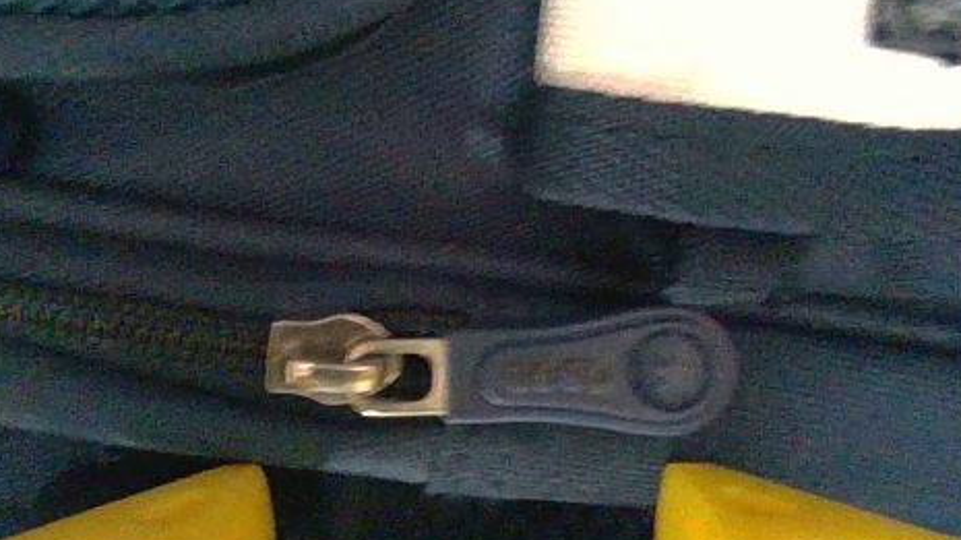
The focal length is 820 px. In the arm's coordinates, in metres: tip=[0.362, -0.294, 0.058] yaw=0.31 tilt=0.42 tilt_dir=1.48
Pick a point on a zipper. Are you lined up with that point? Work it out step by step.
Zipper: pixel (649, 371)
Going straight down, the gripper lands at: (464, 503)
Offset right in the picture ≈ 0.017 m
Offset up in the picture ≈ 0.019 m
Picture right, in the arm's axes = (cos(yaw), sin(yaw)) = (cos(0.31), sin(0.31)) = (0.952, 0.305)
Picture up, in the arm's axes = (-sin(yaw), cos(yaw)) = (-0.305, 0.952)
Move = offset right × picture right + offset up × picture up = 0.017 × (0.952, 0.305) + 0.019 × (-0.305, 0.952) = (0.010, 0.023) m
Target = tip + move = (0.362, -0.294) + (0.010, 0.023) = (0.372, -0.271) m
Distance to move = √(0.010² + 0.023²) = 0.025 m
Lined up (within 0.02 m)? 0.025 ≥ 0.02, so no
